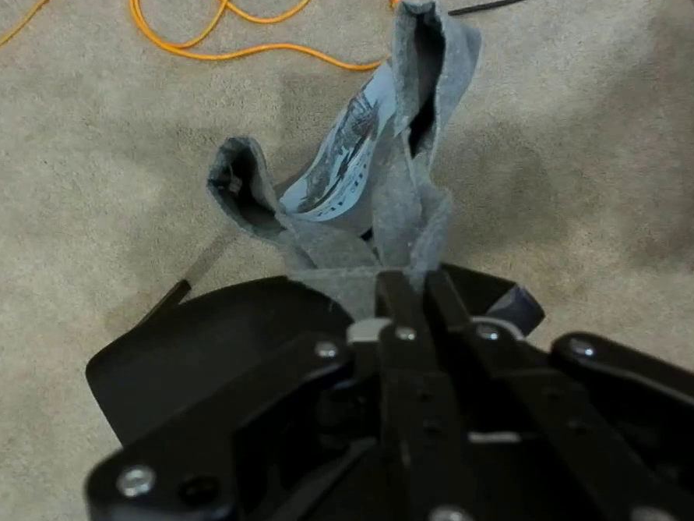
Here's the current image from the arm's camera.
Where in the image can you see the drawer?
Not in this picture
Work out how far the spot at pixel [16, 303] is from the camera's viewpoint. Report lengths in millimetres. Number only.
1225
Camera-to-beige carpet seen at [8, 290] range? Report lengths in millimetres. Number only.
1218
